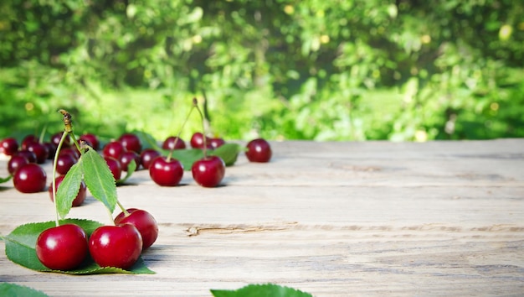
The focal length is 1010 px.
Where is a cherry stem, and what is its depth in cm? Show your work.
Pixel: (54, 174)
Edges: (56, 226), (64, 131)
Apparent size = sqrt((64 - 56)^2 + (226 - 131)^2) = 95 px
True size ≈ 4.4 cm
Distance = focal length * true size / apparent size = 1010 * 4.4 / 95 = 46.8 cm
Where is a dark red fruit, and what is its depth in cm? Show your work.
Pixel: (62, 247)
Edges: (36, 253), (86, 241)
Apparent size = sqrt((86 - 36)^2 + (253 - 241)^2) = 51 px
True size ≈ 2.2 cm
Distance = focal length * true size / apparent size = 1010 * 2.2 / 51 = 43.6 cm
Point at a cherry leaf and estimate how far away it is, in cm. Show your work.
Pixel: (99, 179)
Edges: (87, 151), (112, 211)
Apparent size = sqrt((112 - 87)^2 + (211 - 151)^2) = 65 px
True size ≈ 2.8 cm
Distance = focal length * true size / apparent size = 1010 * 2.8 / 65 = 43.5 cm
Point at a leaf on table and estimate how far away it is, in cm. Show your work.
Pixel: (30, 259)
Edges: (3, 239), (154, 273)
Apparent size = sqrt((154 - 3)^2 + (273 - 239)^2) = 155 px
True size ≈ 7.0 cm
Distance = focal length * true size / apparent size = 1010 * 7.0 / 155 = 45.6 cm
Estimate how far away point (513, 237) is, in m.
0.498
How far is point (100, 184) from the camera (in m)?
0.439
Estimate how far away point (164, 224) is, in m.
0.511
